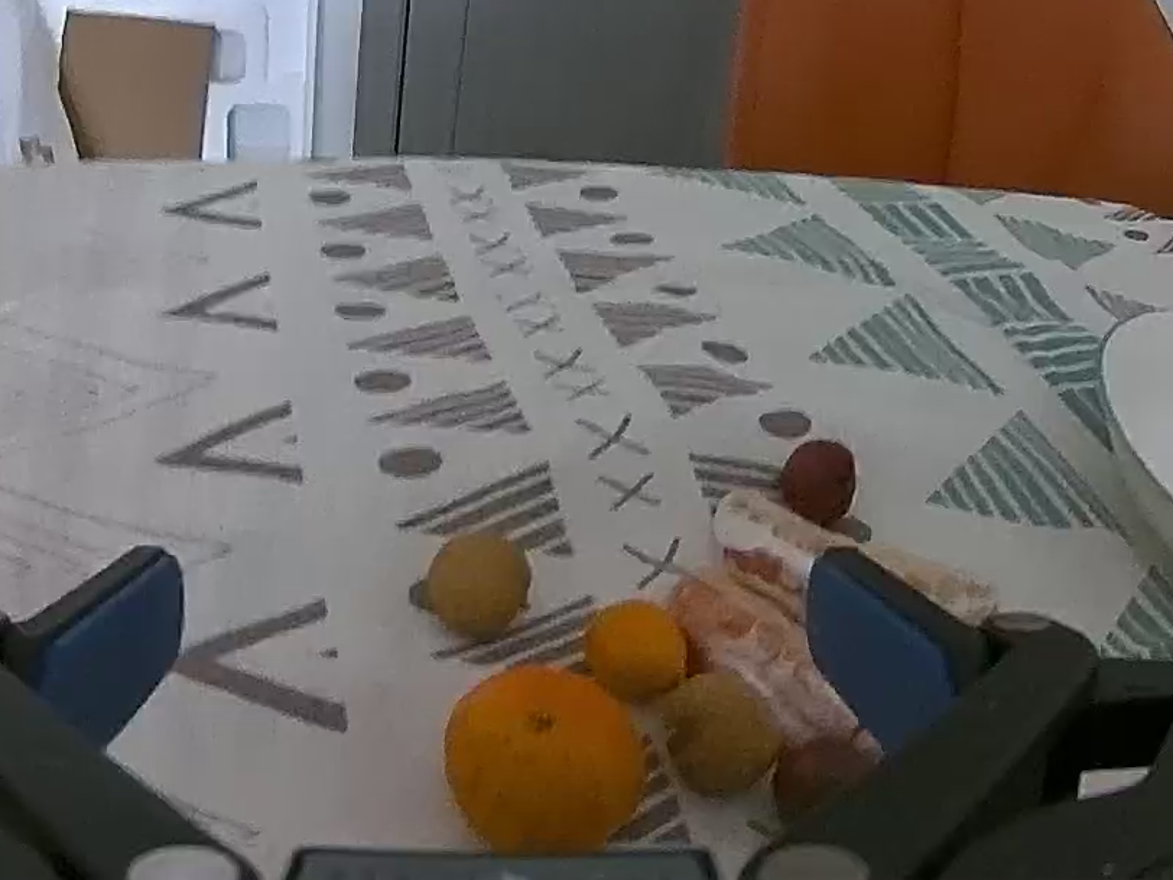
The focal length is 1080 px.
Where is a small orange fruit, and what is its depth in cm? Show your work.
Location: (636, 649)
Edges: (585, 650), (686, 650)
Apparent size = 686 - 585 = 101 px
Actual size: about 2.4 cm
Distance = focal length * actual size / apparent size = 1080 * 2.4 / 101 = 25.7 cm
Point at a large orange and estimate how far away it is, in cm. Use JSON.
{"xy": [548, 766], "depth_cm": 20.0}
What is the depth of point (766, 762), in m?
0.22
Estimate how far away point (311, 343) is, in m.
0.37
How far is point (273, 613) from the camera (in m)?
0.26
